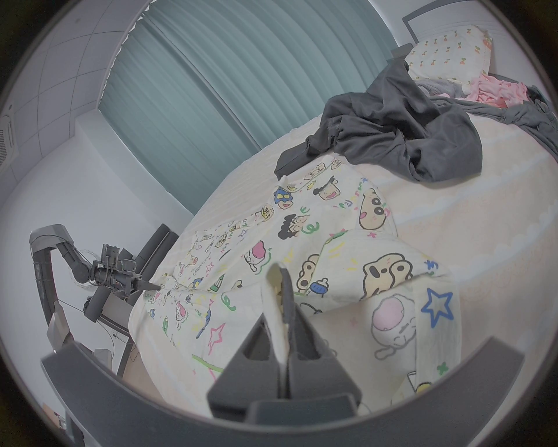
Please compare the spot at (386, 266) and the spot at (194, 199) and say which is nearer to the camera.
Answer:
the spot at (386, 266)
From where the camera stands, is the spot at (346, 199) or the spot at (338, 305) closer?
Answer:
the spot at (338, 305)
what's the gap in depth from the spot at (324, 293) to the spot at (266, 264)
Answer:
0.075 m
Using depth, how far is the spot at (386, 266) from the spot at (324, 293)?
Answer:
0.056 m
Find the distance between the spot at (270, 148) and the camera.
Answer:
0.981 m
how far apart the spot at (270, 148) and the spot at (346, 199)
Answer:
0.947 m
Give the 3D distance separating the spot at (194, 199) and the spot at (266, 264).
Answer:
2.371 m
